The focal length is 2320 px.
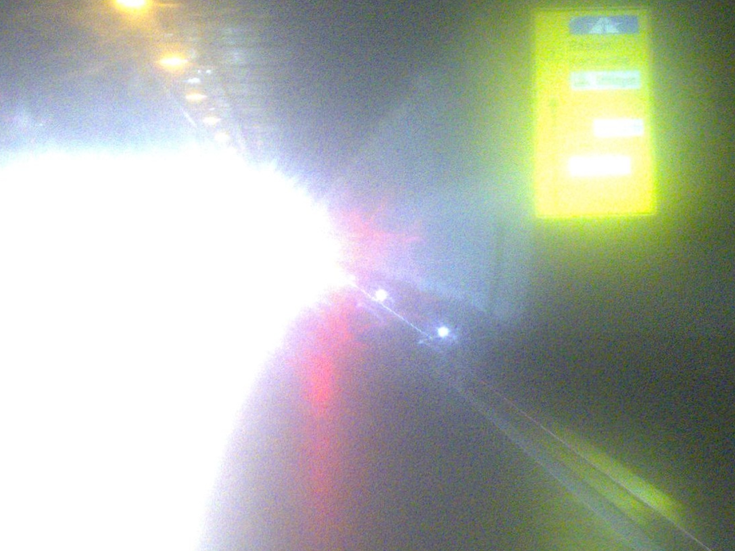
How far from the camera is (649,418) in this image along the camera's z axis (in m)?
33.1

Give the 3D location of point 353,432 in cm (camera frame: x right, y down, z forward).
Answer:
(-19, 222, 3297)

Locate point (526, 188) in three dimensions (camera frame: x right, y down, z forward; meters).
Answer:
(2.28, -1.23, 33.31)

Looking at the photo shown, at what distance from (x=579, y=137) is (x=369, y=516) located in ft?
20.2

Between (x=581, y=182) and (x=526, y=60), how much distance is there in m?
1.91

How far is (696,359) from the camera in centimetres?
3314

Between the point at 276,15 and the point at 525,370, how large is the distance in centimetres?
618

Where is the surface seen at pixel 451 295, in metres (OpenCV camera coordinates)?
(1.21, 0.28, 33.41)

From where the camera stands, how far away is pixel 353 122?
33335mm

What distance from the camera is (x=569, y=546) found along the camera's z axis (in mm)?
33192

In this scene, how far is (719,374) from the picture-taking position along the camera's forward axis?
33098 mm

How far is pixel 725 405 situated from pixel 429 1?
7093mm

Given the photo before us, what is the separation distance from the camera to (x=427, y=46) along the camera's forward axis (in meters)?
33.3

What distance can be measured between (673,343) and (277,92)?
22.0 ft

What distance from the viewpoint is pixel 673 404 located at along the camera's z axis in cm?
3312

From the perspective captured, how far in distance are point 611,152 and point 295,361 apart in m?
5.56

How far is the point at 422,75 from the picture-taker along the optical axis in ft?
109

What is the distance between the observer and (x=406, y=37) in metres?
33.3
